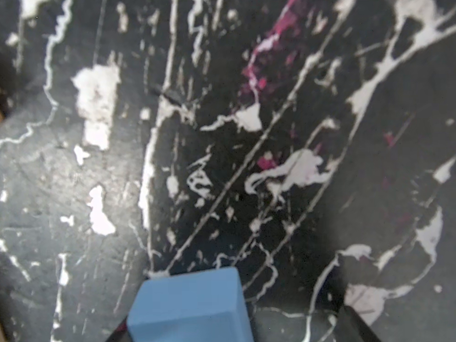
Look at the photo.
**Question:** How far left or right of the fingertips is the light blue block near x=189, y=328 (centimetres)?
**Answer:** It comes to 1.3 centimetres left.

